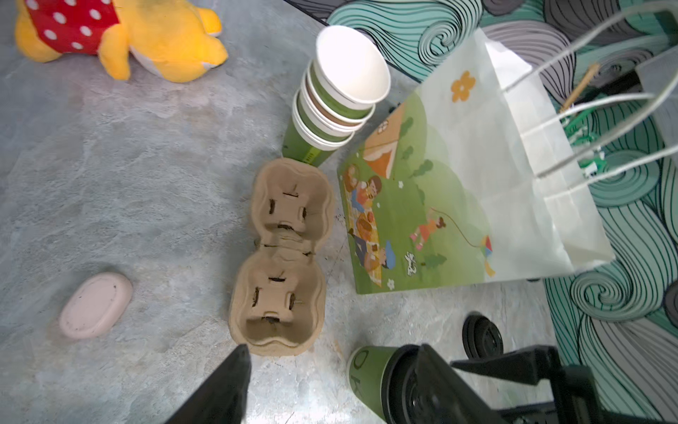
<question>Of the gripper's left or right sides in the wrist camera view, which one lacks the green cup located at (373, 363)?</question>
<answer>left</answer>
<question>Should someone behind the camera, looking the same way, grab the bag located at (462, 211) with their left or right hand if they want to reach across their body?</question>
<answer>left</answer>
